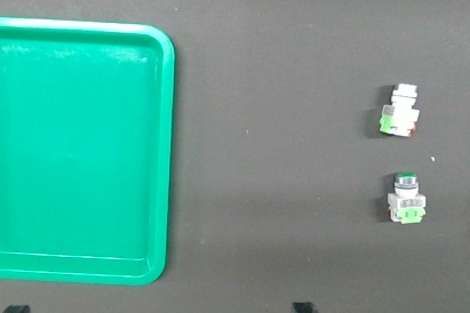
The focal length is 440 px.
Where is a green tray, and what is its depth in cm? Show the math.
Position in the image: (64, 103)
Edges: (54, 280), (65, 21)
Size in pixels = sqrt((65 - 54)^2 + (280 - 21)^2) = 259 px
Real size: about 33.2 cm
Depth = focal length * real size / size in pixels = 440 * 33.2 / 259 = 56.4 cm
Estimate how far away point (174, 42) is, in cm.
55.3
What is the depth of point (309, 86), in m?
0.564
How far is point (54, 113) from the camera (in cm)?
57.0
